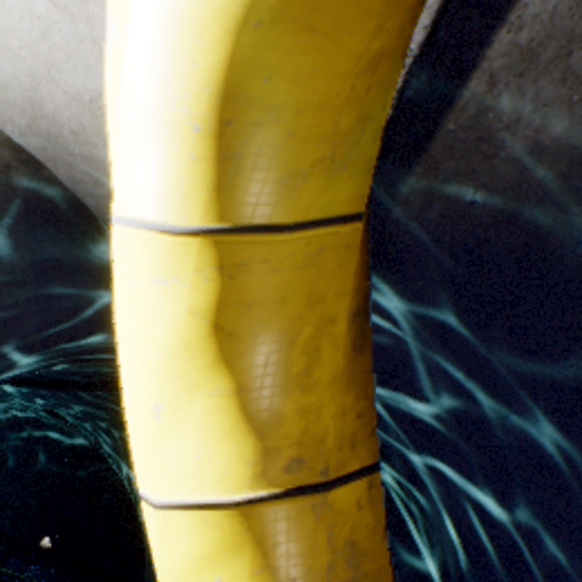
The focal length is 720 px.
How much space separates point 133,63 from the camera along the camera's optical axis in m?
0.99

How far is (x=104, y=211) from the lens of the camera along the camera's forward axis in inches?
116

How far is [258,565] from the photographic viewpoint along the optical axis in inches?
41.0

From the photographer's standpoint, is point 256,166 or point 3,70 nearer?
point 256,166

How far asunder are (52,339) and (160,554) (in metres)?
3.46

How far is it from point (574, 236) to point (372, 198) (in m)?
0.64

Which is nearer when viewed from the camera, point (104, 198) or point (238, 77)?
point (238, 77)

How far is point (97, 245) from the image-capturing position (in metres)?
3.41

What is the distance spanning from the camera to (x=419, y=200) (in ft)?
7.49

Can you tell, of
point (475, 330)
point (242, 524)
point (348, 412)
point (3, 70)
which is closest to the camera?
point (242, 524)

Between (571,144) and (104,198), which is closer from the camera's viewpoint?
(571,144)

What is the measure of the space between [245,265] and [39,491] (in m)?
12.8

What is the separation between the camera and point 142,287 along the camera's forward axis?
110 cm

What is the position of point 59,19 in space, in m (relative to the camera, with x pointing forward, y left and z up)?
(1.96, 0.62, 0.70)

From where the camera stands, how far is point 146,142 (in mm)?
1024

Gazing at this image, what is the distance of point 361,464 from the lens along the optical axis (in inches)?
45.5

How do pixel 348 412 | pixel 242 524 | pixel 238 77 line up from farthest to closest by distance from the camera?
pixel 348 412
pixel 242 524
pixel 238 77

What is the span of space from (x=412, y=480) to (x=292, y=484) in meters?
3.48

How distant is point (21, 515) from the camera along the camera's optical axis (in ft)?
40.2

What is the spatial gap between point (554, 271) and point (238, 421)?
1313mm

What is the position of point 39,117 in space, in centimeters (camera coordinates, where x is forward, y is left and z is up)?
(244, 86, 58)

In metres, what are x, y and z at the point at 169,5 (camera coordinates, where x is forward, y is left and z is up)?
(0.94, 0.16, 0.34)

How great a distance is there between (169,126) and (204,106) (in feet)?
0.21
